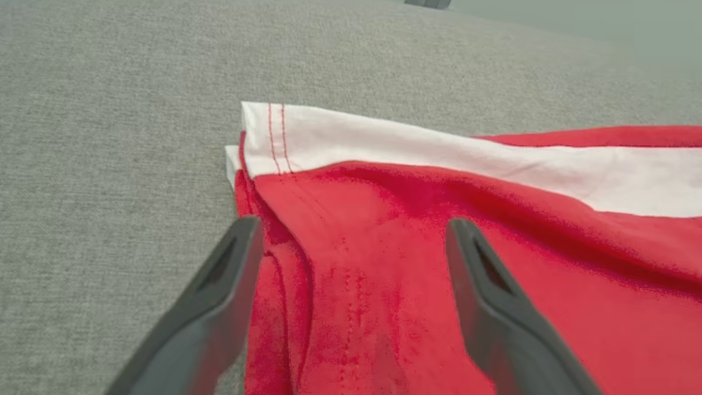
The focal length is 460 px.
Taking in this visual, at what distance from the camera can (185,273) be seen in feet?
0.510

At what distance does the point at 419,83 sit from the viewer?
0.269 metres

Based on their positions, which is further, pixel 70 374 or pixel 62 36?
pixel 62 36

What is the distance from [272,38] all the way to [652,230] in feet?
0.711

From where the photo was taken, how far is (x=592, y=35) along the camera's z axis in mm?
753

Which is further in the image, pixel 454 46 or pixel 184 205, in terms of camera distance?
pixel 454 46

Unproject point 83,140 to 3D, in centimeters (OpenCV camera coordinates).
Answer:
(-11.0, -2.4, 18.2)

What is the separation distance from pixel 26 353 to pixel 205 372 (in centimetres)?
9.3

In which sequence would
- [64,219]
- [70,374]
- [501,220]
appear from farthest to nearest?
[501,220] > [64,219] > [70,374]

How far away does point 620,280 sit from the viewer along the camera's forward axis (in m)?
0.187

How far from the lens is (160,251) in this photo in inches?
6.23

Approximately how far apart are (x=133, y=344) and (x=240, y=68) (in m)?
0.152

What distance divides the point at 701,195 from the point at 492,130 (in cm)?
10.5

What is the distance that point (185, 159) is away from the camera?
0.616 feet

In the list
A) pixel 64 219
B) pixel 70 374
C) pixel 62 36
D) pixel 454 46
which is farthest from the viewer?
pixel 454 46

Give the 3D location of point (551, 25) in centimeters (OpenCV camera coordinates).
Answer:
(31.5, -27.1, 73.3)

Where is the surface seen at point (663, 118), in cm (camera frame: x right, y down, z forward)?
(21.2, -5.4, 31.6)

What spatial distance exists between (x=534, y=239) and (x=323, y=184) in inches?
3.51

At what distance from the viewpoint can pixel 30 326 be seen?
0.133 meters

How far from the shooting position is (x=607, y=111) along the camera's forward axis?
0.991 feet

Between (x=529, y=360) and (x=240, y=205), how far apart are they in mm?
126

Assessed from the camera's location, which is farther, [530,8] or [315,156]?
[530,8]

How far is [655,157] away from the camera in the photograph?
0.770ft
